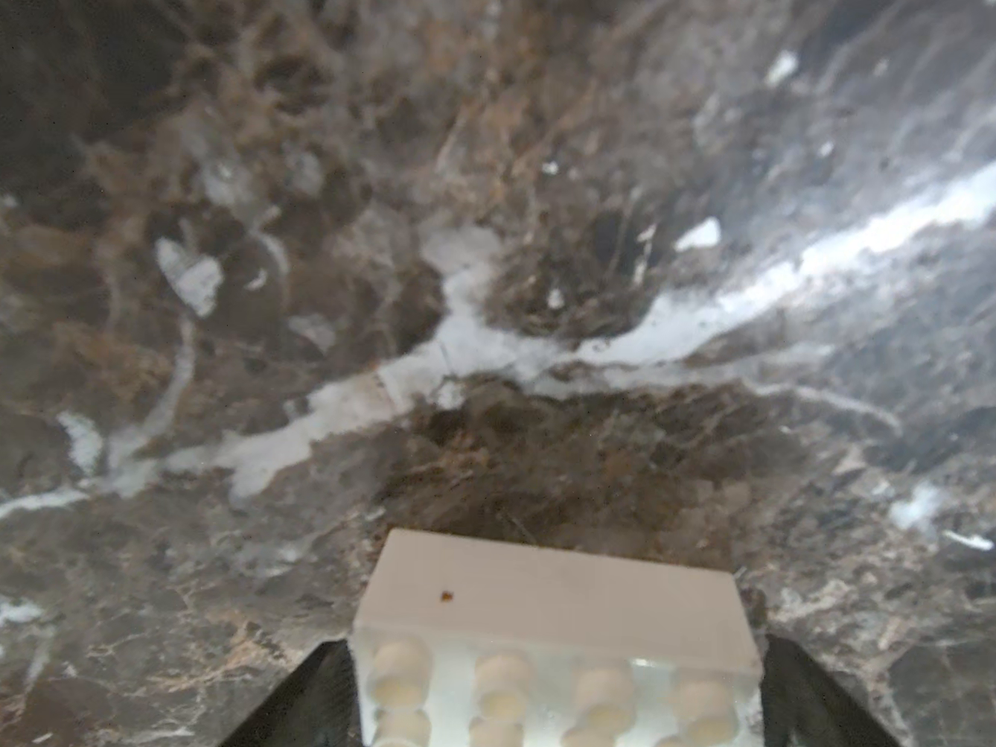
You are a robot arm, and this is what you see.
TCP centering move for the white lego brick at (543,607):
0.2 cm to the left / 2.0 cm up
